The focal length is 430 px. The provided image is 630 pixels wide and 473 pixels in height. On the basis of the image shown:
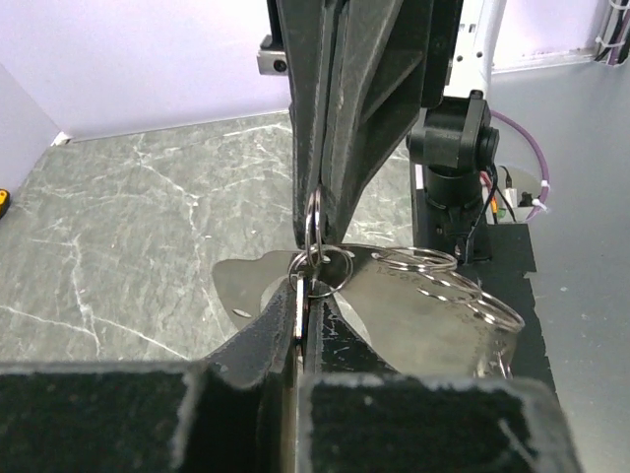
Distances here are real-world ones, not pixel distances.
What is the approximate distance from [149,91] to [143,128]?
9.9 centimetres

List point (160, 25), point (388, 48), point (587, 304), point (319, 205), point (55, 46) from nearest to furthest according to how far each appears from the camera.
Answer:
point (319, 205) → point (388, 48) → point (587, 304) → point (160, 25) → point (55, 46)

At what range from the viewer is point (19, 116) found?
800mm

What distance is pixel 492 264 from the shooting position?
460mm

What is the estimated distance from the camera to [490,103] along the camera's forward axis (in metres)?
0.618

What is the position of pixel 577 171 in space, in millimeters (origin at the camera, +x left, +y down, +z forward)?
(-322, -79, 508)

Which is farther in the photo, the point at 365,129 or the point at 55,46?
the point at 55,46

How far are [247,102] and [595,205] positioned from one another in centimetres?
58.7

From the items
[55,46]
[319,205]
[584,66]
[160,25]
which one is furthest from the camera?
[55,46]

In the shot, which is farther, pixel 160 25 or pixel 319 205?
pixel 160 25

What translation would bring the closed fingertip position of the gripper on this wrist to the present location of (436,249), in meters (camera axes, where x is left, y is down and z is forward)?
(-0.141, -0.003, 0.334)

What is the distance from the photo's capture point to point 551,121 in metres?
0.570

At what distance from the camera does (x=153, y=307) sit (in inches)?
21.36

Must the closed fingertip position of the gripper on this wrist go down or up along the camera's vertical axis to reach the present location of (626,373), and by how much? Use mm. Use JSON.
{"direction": "down", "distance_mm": 104}

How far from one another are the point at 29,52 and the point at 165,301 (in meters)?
0.550

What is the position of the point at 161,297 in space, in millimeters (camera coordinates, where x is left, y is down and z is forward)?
(196, 78, 549)

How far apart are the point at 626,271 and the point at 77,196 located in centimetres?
78.9

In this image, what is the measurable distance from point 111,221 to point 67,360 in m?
0.226

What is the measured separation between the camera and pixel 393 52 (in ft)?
0.485

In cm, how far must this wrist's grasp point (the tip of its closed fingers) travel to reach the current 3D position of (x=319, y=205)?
4.2

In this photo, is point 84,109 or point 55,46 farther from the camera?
point 84,109

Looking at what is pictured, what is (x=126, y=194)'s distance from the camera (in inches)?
27.45

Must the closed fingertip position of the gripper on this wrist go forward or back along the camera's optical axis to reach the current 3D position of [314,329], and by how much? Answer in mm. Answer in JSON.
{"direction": "back", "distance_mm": 51}

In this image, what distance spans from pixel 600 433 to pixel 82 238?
27.24 inches

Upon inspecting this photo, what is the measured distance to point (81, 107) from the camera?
838 mm

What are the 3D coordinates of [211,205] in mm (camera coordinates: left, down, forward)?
(153, -46, 633)

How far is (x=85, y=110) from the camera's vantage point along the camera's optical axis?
0.843m
